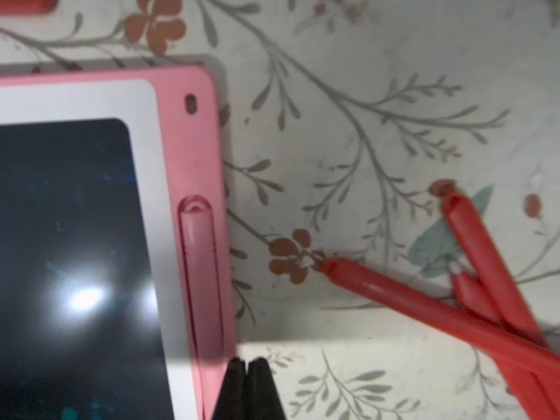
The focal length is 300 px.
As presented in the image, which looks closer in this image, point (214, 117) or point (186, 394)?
point (214, 117)

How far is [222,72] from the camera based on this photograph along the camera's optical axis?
0.080 meters

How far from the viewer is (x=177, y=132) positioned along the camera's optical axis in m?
0.078

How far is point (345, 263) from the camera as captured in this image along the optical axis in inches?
3.83

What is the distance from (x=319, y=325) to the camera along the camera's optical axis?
0.107 meters

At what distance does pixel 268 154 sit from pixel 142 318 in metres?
0.063

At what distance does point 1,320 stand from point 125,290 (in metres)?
0.041

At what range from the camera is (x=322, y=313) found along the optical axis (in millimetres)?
105

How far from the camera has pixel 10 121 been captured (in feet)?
0.237

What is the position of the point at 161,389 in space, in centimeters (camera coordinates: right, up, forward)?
(-4.2, -5.9, 10.2)

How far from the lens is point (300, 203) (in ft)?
0.305

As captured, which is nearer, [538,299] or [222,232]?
[222,232]

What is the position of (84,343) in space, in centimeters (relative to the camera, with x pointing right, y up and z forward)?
(-6.5, -4.1, 9.3)

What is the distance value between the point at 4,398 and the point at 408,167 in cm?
15.3

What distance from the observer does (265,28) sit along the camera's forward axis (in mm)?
78

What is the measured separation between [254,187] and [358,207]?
0.108 ft

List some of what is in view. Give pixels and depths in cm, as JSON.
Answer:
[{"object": "pink tablet", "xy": [203, 138], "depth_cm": 8.0}, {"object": "pink stylus", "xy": [202, 276], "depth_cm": 9.1}]
